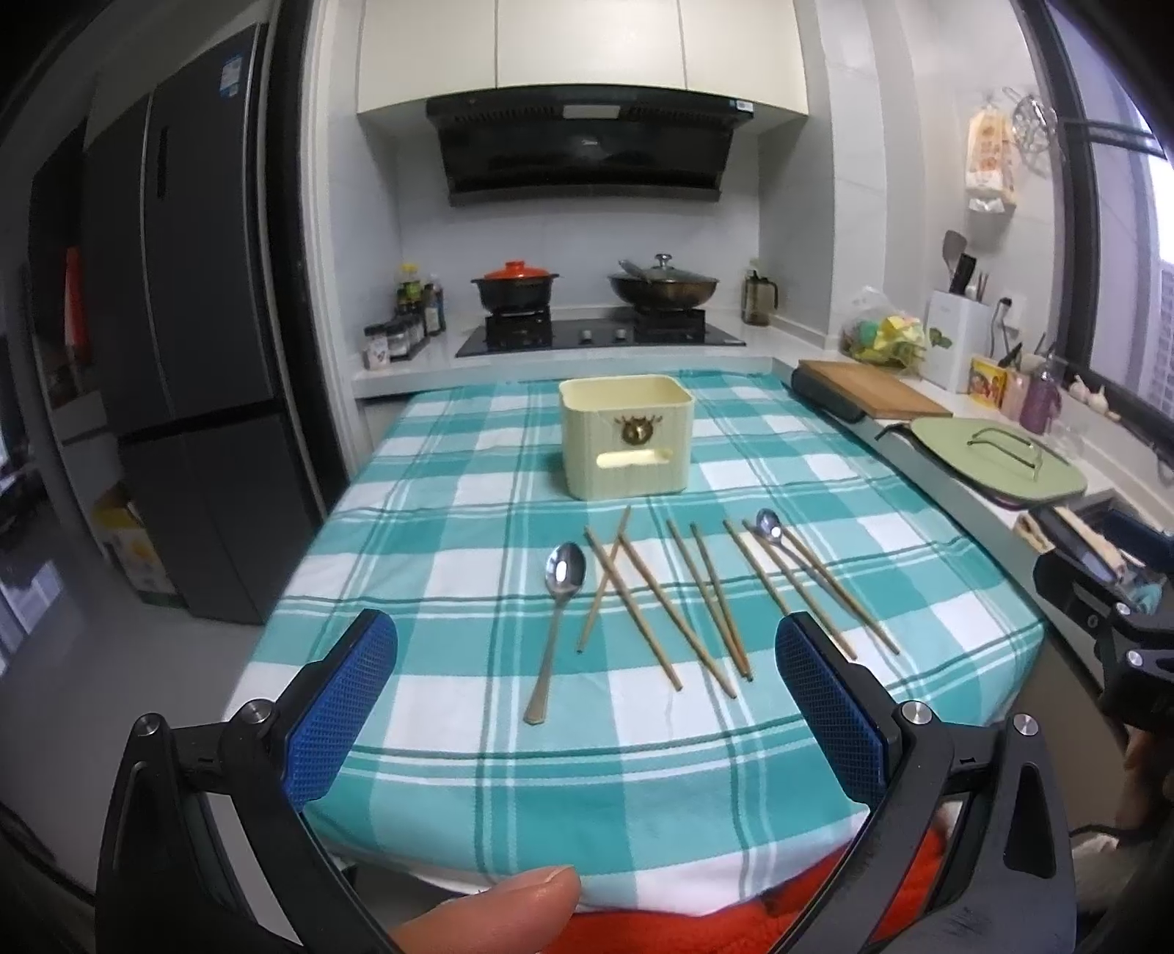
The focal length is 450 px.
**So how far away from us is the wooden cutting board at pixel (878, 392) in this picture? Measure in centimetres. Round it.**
73 cm

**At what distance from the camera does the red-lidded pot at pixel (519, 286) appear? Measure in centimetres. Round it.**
112 cm

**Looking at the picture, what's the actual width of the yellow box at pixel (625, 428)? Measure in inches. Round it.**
6 in

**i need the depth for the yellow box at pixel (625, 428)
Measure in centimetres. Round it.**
54 cm

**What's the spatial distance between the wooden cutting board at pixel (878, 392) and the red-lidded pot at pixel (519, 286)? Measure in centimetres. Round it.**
91 cm

